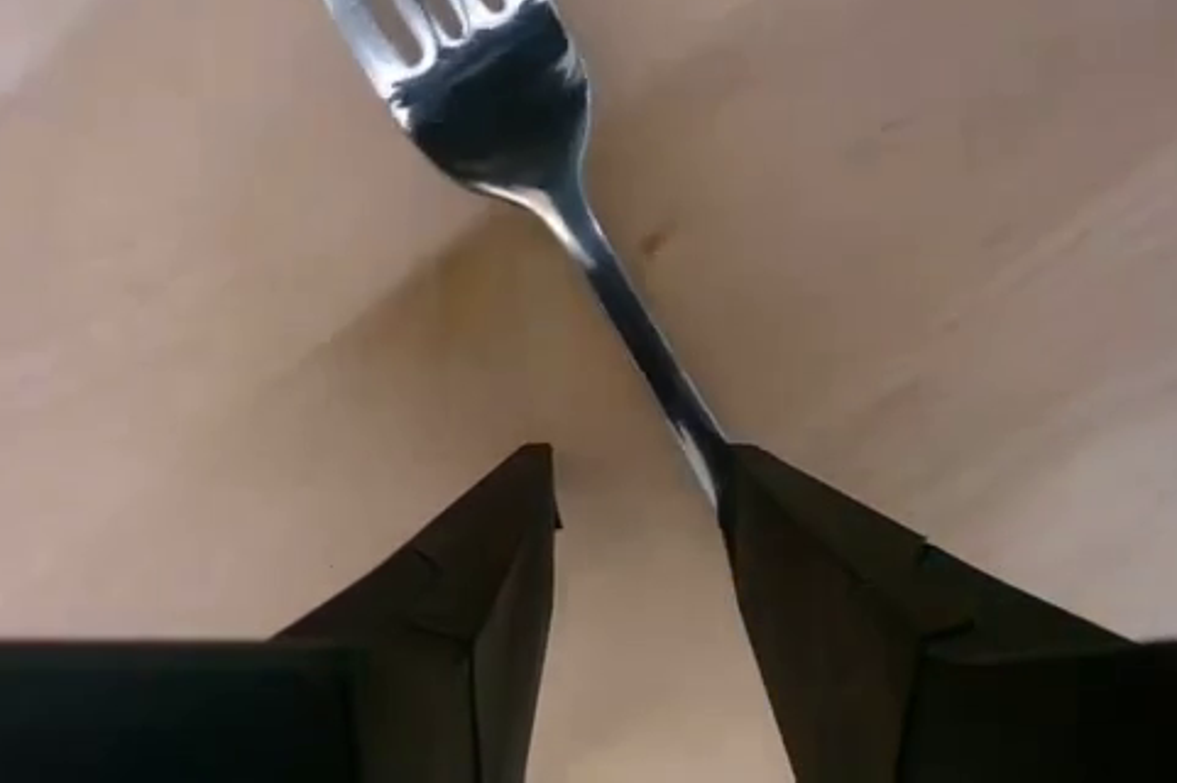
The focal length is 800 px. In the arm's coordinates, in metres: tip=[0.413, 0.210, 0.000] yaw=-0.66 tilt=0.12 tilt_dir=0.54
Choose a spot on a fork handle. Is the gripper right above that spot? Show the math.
Fork handle: at (627, 331)
Going straight down, the gripper lands at: (647, 488)
Gap right in the image ≈ -0.004 m
Gap up in the image ≈ 0.023 m
Image right, in the arm's axes = (cos(yaw), sin(yaw)) = (cos(-0.66), sin(-0.66)) = (0.790, -0.613)
Image up, in the arm's axes = (-sin(yaw), cos(yaw)) = (0.613, 0.790)
Move = gap right × image right + gap up × image up = -0.004 × (0.790, -0.613) + 0.023 × (0.613, 0.790) = (0.011, 0.021) m
Goal = tip + move = (0.413, 0.210) + (0.011, 0.021) = (0.424, 0.231) m
Distance to move = √(0.011² + 0.021²) = 0.024 m
Lined up (within 0.02 m)? 0.024 ≥ 0.02, so no
